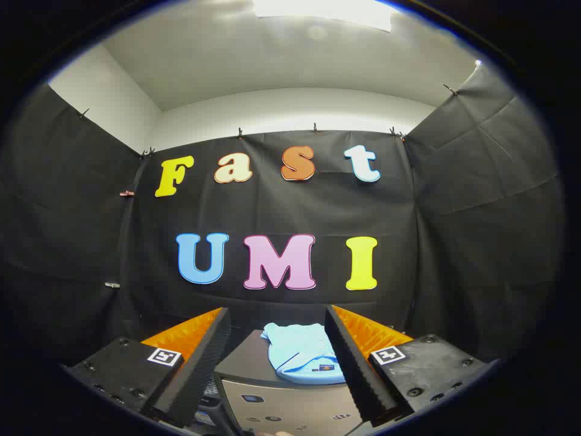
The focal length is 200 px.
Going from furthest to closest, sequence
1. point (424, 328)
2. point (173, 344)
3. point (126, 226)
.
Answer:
point (126, 226), point (424, 328), point (173, 344)

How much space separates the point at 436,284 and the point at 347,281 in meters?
0.47

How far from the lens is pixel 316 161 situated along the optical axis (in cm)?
109.4

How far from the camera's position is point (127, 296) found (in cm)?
83.2

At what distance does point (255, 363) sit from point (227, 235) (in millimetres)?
761

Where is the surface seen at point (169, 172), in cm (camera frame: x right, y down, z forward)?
(-82.4, -36.8, 115.4)

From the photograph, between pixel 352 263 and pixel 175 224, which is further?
pixel 175 224

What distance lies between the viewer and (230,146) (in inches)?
46.97

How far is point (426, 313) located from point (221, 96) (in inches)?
119.92

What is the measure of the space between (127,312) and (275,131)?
169.7 cm

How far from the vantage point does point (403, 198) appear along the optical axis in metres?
0.99

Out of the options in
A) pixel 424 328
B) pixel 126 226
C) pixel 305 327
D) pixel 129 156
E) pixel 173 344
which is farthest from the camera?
pixel 129 156

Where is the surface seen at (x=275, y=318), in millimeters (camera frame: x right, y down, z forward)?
(-68, 543, 821)

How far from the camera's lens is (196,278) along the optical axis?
0.91 meters

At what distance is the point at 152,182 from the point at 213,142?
545 mm

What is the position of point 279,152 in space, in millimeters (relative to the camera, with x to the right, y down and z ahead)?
(-64, -451, 1137)

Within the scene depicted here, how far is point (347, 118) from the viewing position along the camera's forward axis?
5.485ft

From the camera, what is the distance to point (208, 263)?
0.94m

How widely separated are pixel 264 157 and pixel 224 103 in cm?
151.1

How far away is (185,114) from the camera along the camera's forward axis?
1878mm

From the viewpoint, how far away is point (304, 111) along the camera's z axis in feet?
5.67

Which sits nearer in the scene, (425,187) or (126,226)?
(425,187)

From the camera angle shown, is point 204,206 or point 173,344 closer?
point 173,344
